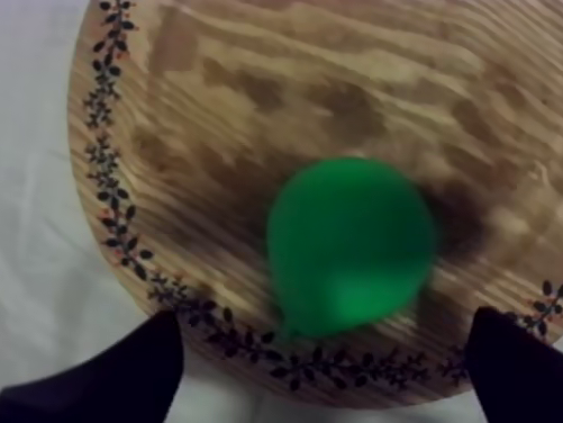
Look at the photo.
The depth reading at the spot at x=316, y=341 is 22.8cm.
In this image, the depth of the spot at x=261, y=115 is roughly 21.8cm.
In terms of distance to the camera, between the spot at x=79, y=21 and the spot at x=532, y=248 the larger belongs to the spot at x=79, y=21.
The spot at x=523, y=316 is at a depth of 20.4cm.
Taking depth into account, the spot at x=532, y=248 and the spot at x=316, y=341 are 12.7cm apart.
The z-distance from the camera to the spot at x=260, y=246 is 22.8cm.
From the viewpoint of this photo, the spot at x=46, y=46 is 24.0cm away.
